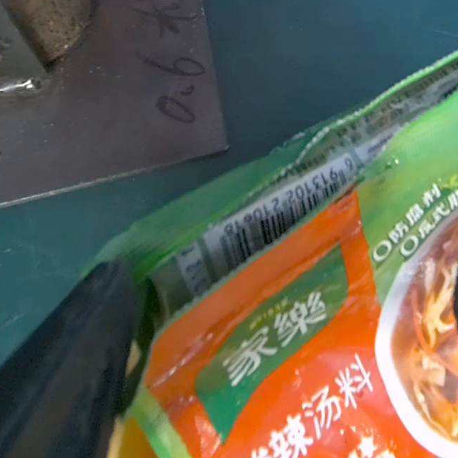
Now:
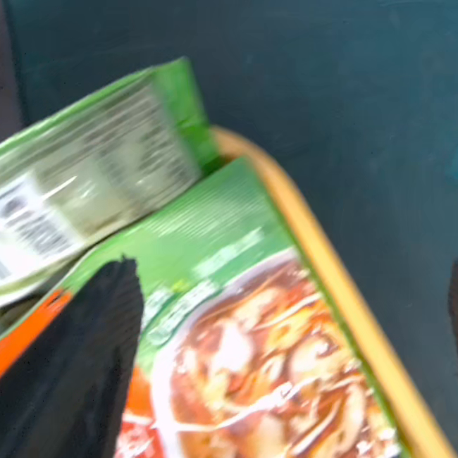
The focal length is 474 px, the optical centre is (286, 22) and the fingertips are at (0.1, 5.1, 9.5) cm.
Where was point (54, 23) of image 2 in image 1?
[246, 15]
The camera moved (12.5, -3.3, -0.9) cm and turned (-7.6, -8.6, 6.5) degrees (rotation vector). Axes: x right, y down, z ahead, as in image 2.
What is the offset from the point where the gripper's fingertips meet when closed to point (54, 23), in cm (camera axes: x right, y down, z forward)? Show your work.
Same point in image 1: (246, 15)
Lens distortion: small
Without the rotation = (246, 15) rotated by (7.6, 8.6, -6.5) degrees = (313, -48)
Shift in x = 313 − 54 = 259 px
Pixels from centre = 313 − 286 = 27 px
Depth = (focal length × move right − pixels from centre × move ahead) ÷ shift = (474 × 12.5 − 27 × (-0.9)) ÷ 259 = (5925 − (-24.3)) ÷ 259 = 5949.3 ÷ 259 = 23.0 cm
Right of the camera = (x − centre x) × depth ÷ focal length = (54 − 286) × 23.0 ÷ 474 = -11.3 cm
Down from the camera = (y − centre y) × depth ÷ focal length = (23 − 22) × 23.0 ÷ 474 = 0.0 cm
Offset = (right, down, depth) − fingertips = (-11.3, 0.0, 23.0) − (0.1, 5.1, 9.5) = (-11.4, -5.1, 13.5) cm
Would the fingertips close on that exact spot? no
